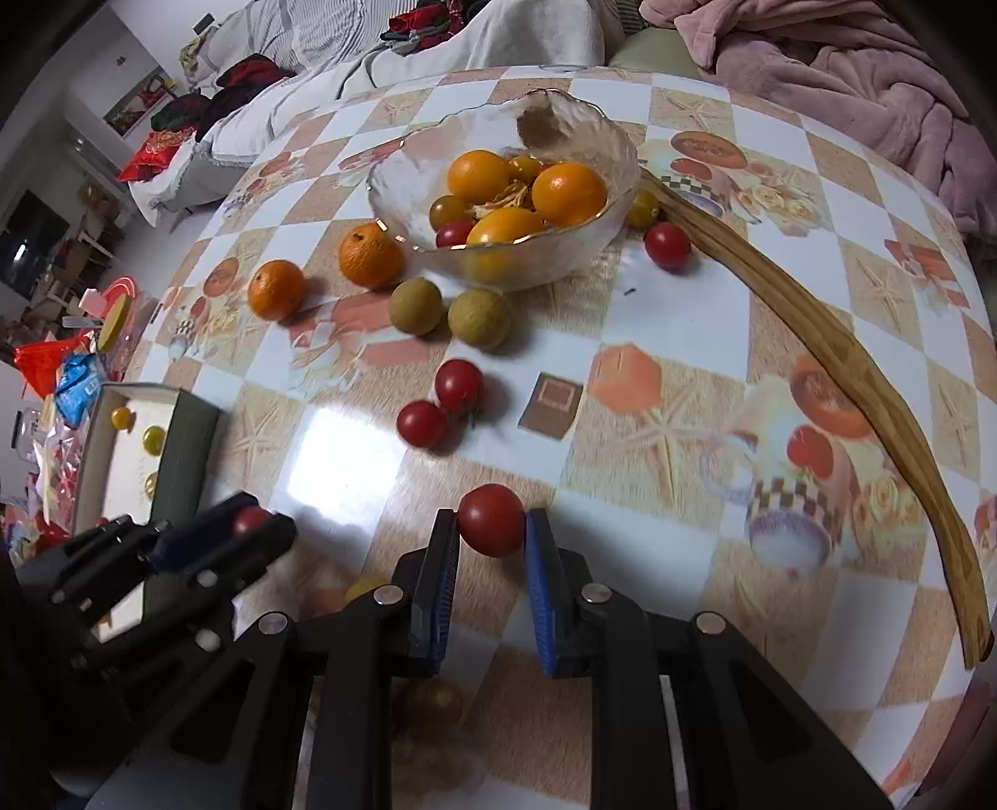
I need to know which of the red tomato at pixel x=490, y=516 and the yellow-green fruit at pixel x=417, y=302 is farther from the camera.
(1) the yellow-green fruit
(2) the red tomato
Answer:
1
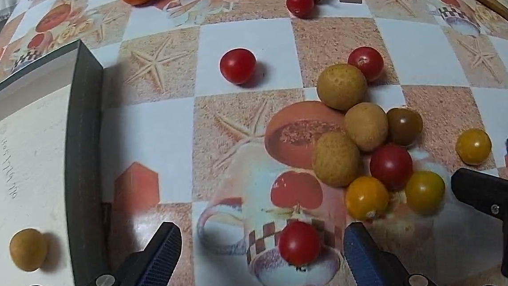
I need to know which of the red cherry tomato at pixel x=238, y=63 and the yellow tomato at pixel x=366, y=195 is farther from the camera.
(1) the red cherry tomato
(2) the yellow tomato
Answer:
1
